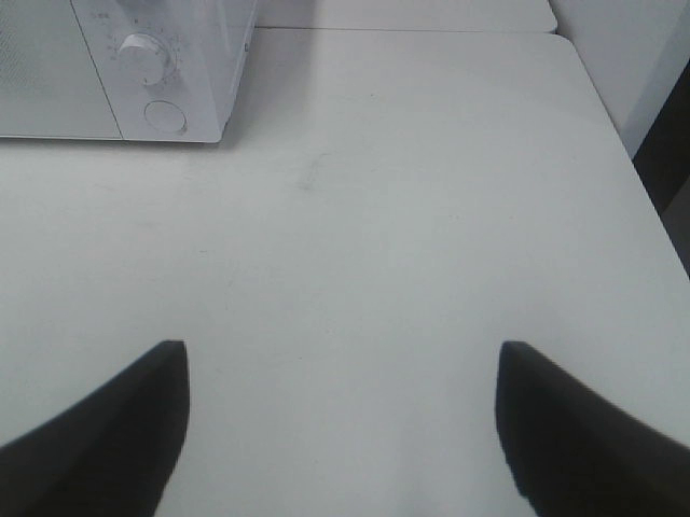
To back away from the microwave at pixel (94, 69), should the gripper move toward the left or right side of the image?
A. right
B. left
A. right
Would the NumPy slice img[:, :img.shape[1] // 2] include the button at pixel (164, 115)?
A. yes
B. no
A. yes
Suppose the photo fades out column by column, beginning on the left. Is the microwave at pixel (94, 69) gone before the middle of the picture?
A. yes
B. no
A. yes
